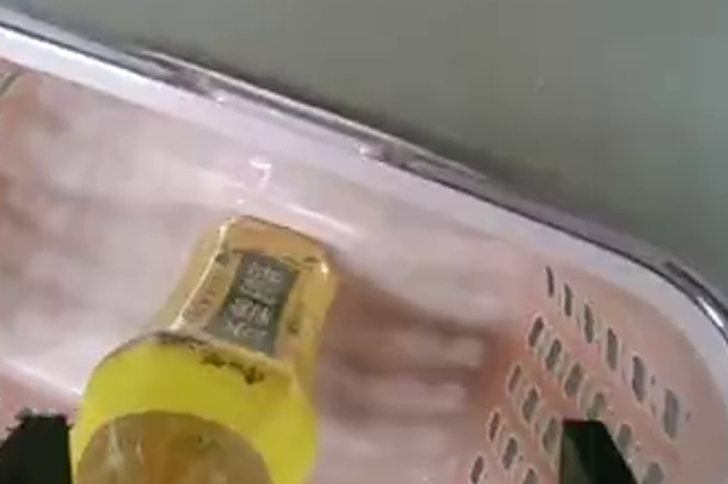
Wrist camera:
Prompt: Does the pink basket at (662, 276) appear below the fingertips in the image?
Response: No.

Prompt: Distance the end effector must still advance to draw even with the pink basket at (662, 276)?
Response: Depth-wise, along the approach, the pink basket at (662, 276) lies in front of the fingers by 5.8 centimetres.

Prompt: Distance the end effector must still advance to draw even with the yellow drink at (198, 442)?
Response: Depth-wise, along the approach, the yellow drink at (198, 442) lies in front of the fingers by 4.1 centimetres.

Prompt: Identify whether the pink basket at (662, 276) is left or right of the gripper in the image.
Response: Relative to my fingers, the pink basket at (662, 276) is on my right.

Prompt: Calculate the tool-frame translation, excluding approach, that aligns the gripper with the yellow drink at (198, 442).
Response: To center the yellow drink at (198, 442) on the tool axis, the gripper moves 3.1 centimetres to the left and 2.2 centimetres down.

